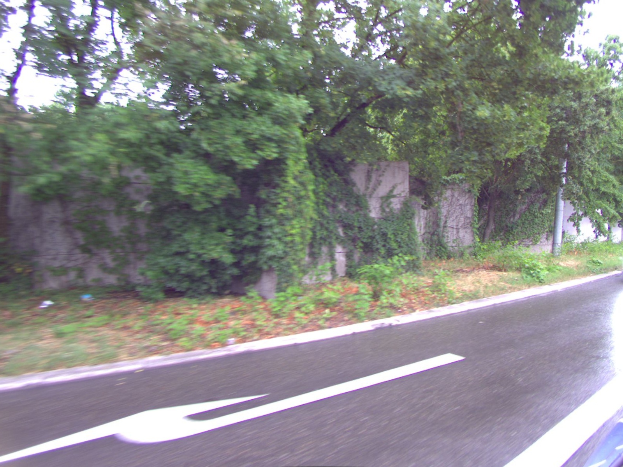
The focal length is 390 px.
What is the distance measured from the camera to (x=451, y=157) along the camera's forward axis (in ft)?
29.5

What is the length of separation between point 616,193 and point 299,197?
22950mm

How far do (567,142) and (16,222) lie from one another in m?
17.5

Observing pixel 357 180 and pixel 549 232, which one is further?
pixel 549 232

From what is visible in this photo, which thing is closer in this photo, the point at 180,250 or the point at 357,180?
the point at 180,250

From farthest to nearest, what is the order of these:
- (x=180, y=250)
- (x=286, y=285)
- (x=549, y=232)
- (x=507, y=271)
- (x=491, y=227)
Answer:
(x=549, y=232), (x=491, y=227), (x=507, y=271), (x=286, y=285), (x=180, y=250)

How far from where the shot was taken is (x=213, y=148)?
19.4 feet

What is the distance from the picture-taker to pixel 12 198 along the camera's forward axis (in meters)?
7.78

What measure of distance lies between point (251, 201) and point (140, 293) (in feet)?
8.97

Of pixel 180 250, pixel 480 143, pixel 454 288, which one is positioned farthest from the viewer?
pixel 480 143

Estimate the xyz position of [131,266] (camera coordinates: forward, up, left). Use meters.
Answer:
(8.81, -0.71, 4.04)

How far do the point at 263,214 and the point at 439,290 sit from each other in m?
4.35

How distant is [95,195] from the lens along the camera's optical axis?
8.35m

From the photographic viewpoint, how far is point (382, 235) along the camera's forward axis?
34.4 ft

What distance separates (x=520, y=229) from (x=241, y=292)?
572 inches

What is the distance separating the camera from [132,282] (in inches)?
339

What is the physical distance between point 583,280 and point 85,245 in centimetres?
1338

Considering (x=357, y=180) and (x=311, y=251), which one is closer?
(x=311, y=251)

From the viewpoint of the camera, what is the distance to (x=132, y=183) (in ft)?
28.6

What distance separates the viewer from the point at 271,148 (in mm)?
6133

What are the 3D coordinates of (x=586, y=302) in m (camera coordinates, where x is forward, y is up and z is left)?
(8.44, -1.47, -6.11)

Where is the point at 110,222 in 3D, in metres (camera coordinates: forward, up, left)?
(8.59, 0.23, 4.39)

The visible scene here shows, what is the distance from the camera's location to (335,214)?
10312mm
